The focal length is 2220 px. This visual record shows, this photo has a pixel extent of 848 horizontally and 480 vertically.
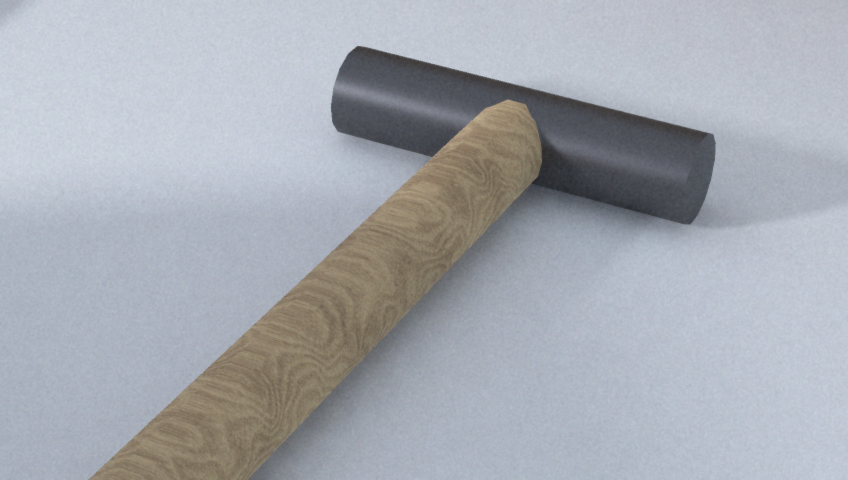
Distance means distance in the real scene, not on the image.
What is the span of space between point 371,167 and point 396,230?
0.281ft

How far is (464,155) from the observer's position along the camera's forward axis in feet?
1.98

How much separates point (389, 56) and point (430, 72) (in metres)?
0.01

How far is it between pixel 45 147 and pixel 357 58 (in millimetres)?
95

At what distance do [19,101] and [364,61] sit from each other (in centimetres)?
10.8

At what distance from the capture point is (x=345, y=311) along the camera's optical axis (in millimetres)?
535

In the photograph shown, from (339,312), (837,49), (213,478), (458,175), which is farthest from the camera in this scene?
(837,49)

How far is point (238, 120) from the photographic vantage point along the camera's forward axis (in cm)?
67.0

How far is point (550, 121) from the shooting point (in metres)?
0.63

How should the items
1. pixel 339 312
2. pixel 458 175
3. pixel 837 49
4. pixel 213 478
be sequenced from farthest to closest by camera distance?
pixel 837 49, pixel 458 175, pixel 339 312, pixel 213 478

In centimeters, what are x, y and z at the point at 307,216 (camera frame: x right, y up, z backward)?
(-3.3, 0.7, -62.1)

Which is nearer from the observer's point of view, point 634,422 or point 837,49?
point 634,422

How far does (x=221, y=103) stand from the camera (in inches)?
26.74

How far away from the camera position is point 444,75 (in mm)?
644

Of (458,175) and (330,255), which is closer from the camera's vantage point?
(330,255)

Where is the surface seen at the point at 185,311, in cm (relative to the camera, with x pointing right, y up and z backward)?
(-6.2, -1.9, -57.4)

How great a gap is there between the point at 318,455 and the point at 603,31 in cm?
26.4

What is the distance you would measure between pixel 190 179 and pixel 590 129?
115mm

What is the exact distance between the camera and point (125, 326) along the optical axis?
0.57 m

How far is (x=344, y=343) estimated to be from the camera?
0.53 metres

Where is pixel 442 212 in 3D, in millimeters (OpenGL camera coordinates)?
(5, 7, -579)

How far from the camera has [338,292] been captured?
53.8cm
